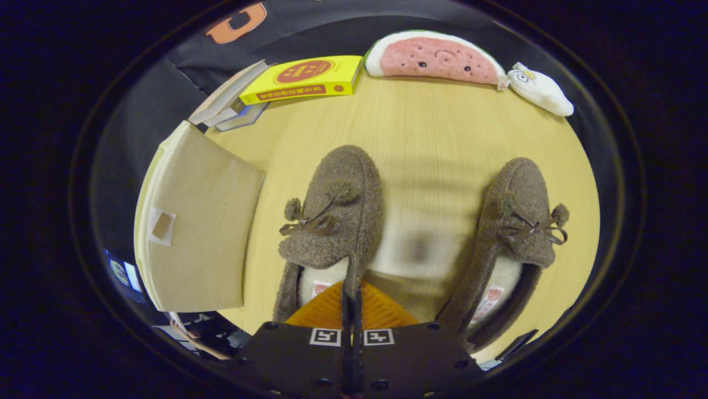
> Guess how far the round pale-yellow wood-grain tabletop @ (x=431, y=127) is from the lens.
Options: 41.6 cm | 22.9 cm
22.9 cm
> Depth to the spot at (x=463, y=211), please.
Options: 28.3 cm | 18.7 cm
18.7 cm
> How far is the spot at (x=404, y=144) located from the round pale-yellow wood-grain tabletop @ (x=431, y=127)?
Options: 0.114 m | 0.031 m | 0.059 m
0.059 m
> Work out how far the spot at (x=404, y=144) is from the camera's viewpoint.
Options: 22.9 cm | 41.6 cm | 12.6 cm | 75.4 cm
22.9 cm
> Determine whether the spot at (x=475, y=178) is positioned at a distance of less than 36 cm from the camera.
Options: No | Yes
Yes
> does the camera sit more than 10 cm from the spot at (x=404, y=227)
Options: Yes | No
Yes
